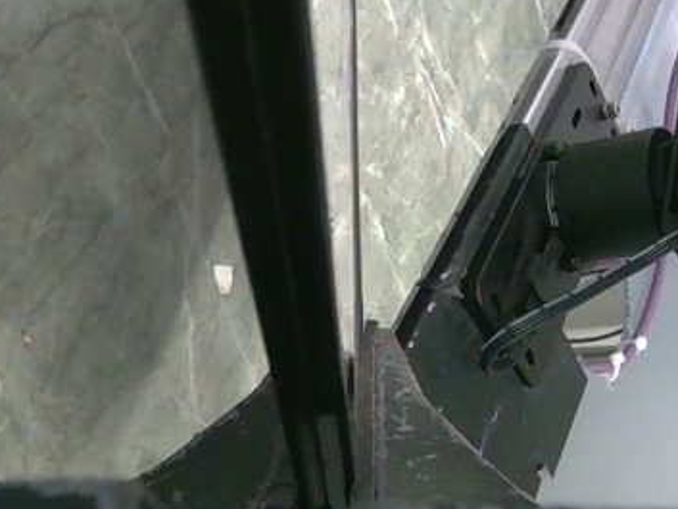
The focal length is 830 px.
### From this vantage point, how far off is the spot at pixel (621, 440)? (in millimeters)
I'd estimate 472 mm.

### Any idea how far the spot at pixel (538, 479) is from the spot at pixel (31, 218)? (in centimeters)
Around 27.1 cm.

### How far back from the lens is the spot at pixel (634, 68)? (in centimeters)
Estimated at 55.9 cm.

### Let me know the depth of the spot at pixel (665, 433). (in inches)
Approximately 20.6 in.

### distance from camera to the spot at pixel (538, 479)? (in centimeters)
39.4 cm, roughly.

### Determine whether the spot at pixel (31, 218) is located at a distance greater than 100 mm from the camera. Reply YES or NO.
YES

